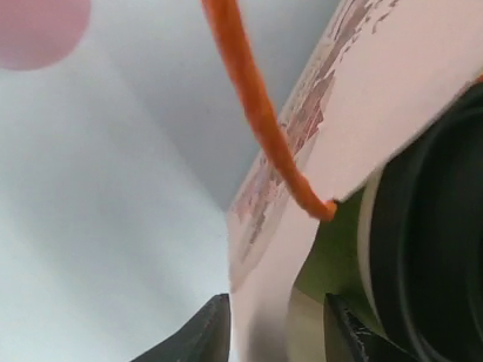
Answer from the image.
How far left or right should I steer the arm to line up with the pink cup, in inches? 5.7 in left
What's the depth of the pink cup in this frame, in inches? 9.9 in
